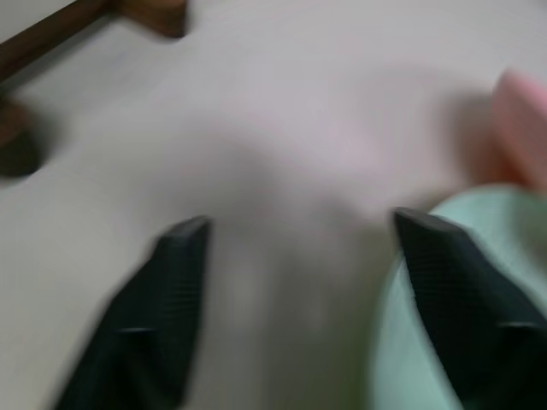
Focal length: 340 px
Could you estimate how far point column 440, row 356 is from the camera? Use a full sentence.
The picture puts point column 440, row 356 at a depth of 7.2 centimetres.

How far is it from point column 261, row 197 over to point column 440, row 356? Use a full sentence.
From point column 261, row 197 to point column 440, row 356 it is 8.7 centimetres.

Pick the nearer of point column 433, row 301 and point column 438, row 178. Use a full sentence.
Comparing how far point column 433, row 301 and point column 438, row 178 are from the camera, the nearer is point column 433, row 301.

